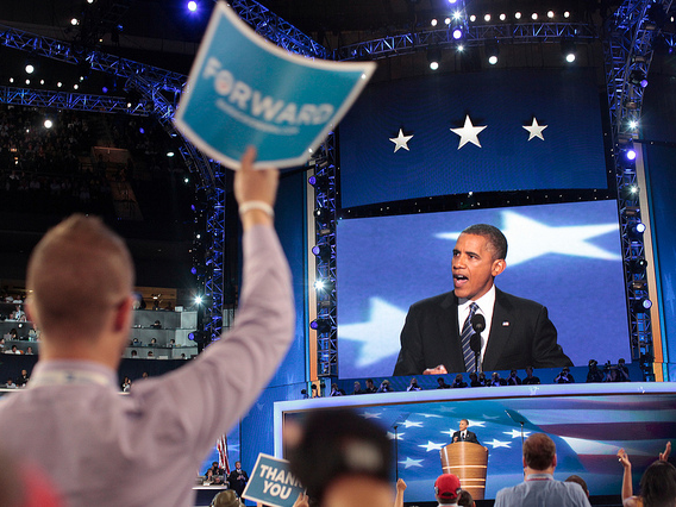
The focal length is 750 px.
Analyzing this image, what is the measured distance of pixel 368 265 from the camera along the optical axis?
15780 mm

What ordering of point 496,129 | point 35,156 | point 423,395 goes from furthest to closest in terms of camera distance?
1. point 35,156
2. point 496,129
3. point 423,395

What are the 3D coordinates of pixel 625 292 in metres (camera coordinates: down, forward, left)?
(0.73, 14.18, -5.43)

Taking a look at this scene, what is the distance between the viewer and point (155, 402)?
3.50 ft

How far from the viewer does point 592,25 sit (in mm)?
15026

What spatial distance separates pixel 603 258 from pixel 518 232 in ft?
5.59

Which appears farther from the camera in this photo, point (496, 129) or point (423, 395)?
point (496, 129)

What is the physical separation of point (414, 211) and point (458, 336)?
2.96 meters

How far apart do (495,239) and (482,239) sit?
260mm

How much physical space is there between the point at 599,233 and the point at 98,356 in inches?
572

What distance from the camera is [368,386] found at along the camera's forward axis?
14.1 m

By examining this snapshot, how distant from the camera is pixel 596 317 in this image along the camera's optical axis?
46.5ft

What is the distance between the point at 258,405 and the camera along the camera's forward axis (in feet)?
55.4

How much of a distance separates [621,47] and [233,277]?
33.7 feet

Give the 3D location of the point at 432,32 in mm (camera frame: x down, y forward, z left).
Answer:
(-4480, 15199, -1920)

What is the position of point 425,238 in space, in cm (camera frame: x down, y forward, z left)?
(-31, 1553, -181)

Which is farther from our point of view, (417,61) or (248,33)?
(417,61)

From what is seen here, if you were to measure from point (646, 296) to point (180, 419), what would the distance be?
13820 mm

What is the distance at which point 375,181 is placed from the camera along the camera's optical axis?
1659 centimetres

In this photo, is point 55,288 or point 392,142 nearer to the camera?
point 55,288

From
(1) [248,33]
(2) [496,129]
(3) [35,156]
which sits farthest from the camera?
(3) [35,156]

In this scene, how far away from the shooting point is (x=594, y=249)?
1452 centimetres

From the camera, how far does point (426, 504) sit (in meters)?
12.9
